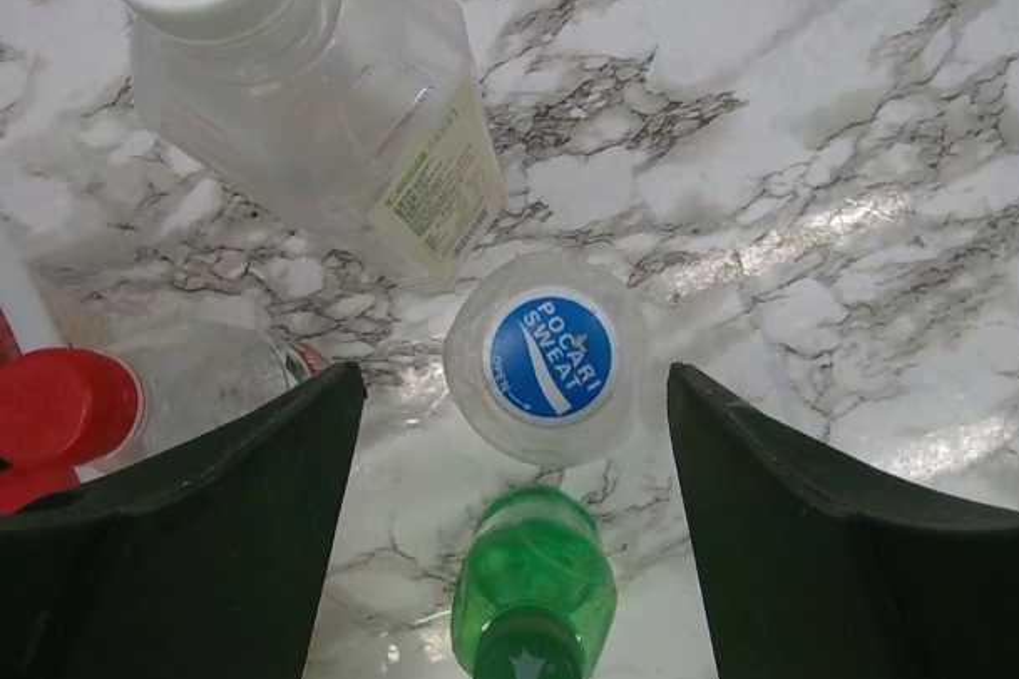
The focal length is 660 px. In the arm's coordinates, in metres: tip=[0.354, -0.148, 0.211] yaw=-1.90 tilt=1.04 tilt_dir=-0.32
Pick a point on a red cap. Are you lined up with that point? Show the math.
Red cap: pixel (69, 398)
Where the gripper would land if lowered vertically: (531, 396)
Offset right in the picture ≈ -0.114 m
Offset up in the picture ≈ -0.004 m
Picture right, in the arm's axes = (cos(yaw), sin(yaw)) = (cos(-1.90), sin(-1.90)) = (-0.323, -0.946)
Picture up, in the arm's axes = (-sin(yaw), cos(yaw)) = (0.946, -0.323)
Move = offset right * picture right + offset up * picture up = -0.114 * (-0.323, -0.946) + (-0.004) * (0.946, -0.323) = (0.033, 0.109) m
Goal = tip + move = (0.354, -0.148) + (0.033, 0.109) = (0.387, -0.039) m
Distance to move = sqrt(0.033^2 + 0.109^2) = 0.114 m
Lined up (within 0.02 m)? 0.114 >= 0.02, so no
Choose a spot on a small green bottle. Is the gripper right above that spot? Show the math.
Small green bottle: pixel (537, 591)
Where the gripper would land if lowered vertically: (531, 396)
Offset right in the picture ≈ 0.005 m
Offset up in the picture ≈ -0.063 m
Picture right, in the arm's axes = (cos(yaw), sin(yaw)) = (cos(-1.90), sin(-1.90)) = (-0.323, -0.946)
Picture up, in the arm's axes = (-sin(yaw), cos(yaw)) = (0.946, -0.323)
Move = offset right * picture right + offset up * picture up = 0.005 * (-0.323, -0.946) + (-0.063) * (0.946, -0.323) = (-0.061, 0.016) m
Goal = tip + move = (0.354, -0.148) + (-0.061, 0.016) = (0.293, -0.132) m
Distance to move = sqrt((-0.061)^2 + 0.016^2) = 0.063 m
Lined up (within 0.02 m)? 0.063 >= 0.02, so no
